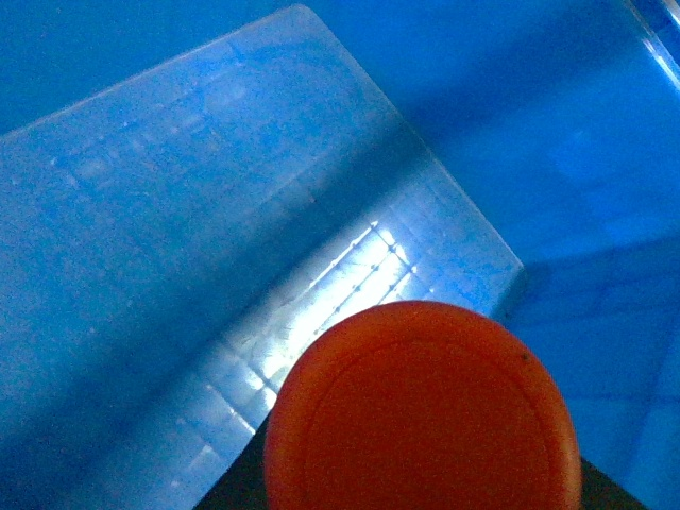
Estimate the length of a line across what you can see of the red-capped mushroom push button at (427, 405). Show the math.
Real span ≈ 4.5 cm
Edges: (274, 405), (565, 405)
Span in pixels = 565 - 274 = 291 px
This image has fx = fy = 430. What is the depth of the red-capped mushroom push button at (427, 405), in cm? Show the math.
Depth = focal length * real span / span in pixels = 430 * 4.5 / 291 = 6.6 cm
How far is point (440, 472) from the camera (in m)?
0.062
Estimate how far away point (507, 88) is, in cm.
27.8
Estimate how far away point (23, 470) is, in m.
0.191
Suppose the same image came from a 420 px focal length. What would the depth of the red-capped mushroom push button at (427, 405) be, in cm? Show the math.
Depth = focal length * real span / span in pixels = 420 * 4.5 / 291 = 6.5 cm
